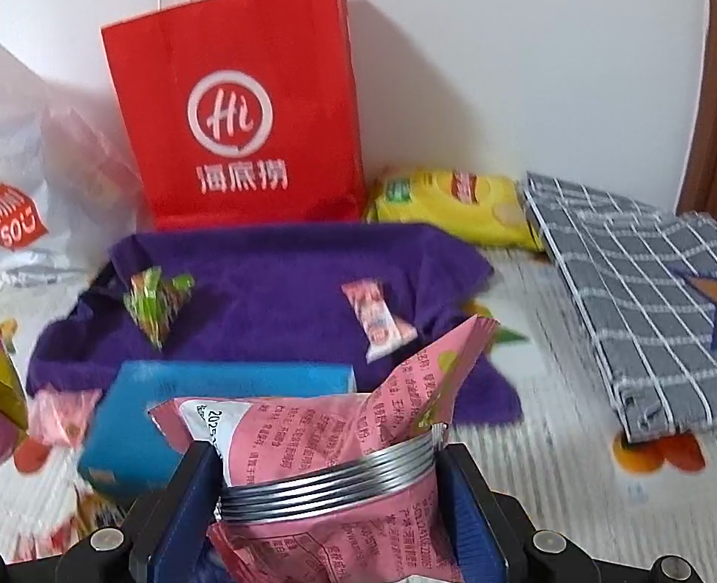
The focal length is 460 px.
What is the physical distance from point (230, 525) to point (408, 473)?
0.149ft

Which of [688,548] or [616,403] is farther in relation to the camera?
[616,403]

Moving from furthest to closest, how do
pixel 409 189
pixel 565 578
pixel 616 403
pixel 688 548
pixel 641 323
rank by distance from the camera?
1. pixel 409 189
2. pixel 641 323
3. pixel 616 403
4. pixel 688 548
5. pixel 565 578

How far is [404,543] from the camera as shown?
0.313 feet

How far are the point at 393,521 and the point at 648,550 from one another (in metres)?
0.219

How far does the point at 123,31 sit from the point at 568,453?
19.76 inches

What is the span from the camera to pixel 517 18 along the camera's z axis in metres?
0.415

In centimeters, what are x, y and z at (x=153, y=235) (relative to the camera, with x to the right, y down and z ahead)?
(-22.2, -6.5, 46.2)

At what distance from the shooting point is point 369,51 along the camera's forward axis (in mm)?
450

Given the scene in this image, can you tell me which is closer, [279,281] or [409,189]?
[279,281]

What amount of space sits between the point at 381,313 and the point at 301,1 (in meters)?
0.266

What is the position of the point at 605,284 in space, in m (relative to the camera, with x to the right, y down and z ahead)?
(0.207, -0.010, 0.344)

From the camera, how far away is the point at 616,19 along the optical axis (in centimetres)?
39.5

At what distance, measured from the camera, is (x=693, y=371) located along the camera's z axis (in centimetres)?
27.8

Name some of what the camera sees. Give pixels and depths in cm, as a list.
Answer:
- yellow chip bag (460, 203): 46.5 cm
- folded grey checked cloth (667, 306): 34.9 cm
- pink snack packet (320, 476): 9.3 cm

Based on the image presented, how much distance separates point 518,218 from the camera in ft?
1.485

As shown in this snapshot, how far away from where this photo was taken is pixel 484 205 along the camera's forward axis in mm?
465

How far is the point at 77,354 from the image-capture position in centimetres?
34.8
